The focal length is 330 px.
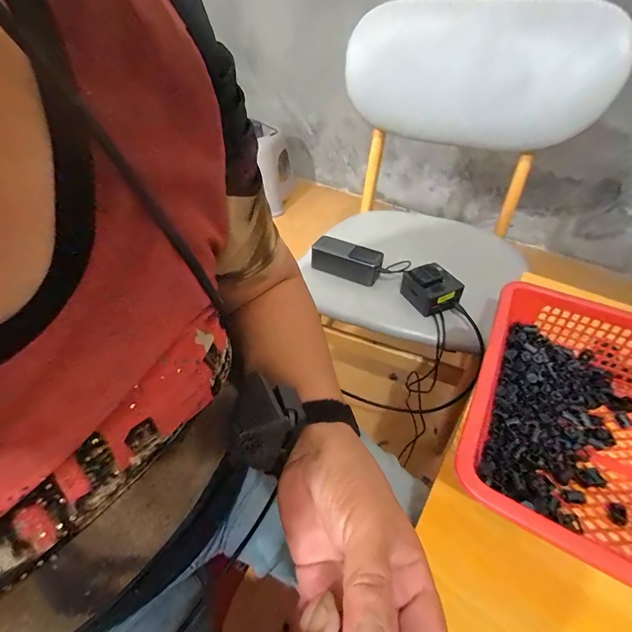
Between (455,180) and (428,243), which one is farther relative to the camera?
(455,180)

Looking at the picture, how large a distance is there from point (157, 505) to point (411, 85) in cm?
98.2

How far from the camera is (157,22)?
5.99 inches

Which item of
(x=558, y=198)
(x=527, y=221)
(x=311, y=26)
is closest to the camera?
(x=558, y=198)

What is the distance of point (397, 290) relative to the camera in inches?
23.78

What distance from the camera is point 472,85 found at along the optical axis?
0.71 m

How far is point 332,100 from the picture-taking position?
1.60 m

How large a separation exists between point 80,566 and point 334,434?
0.512ft

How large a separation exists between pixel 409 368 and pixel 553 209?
100.2cm

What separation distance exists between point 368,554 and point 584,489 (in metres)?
0.22

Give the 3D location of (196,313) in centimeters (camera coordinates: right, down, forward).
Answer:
(-7.0, -0.2, 19.2)

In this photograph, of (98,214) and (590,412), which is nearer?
(98,214)

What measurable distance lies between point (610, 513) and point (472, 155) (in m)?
1.31

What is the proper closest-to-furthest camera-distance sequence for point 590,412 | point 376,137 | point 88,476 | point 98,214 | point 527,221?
point 98,214 → point 88,476 → point 590,412 → point 376,137 → point 527,221

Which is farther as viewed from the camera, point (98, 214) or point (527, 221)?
point (527, 221)

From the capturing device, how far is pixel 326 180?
1706mm

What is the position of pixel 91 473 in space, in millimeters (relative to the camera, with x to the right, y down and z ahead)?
(-116, 82, 170)

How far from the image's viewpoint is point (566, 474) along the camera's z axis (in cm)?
26.8

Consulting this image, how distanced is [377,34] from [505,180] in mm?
676

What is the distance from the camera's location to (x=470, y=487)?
204 millimetres

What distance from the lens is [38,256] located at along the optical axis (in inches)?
5.42

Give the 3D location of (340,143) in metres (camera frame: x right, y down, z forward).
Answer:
(0.117, -0.840, 1.600)

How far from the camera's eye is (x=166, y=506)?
0.21 m
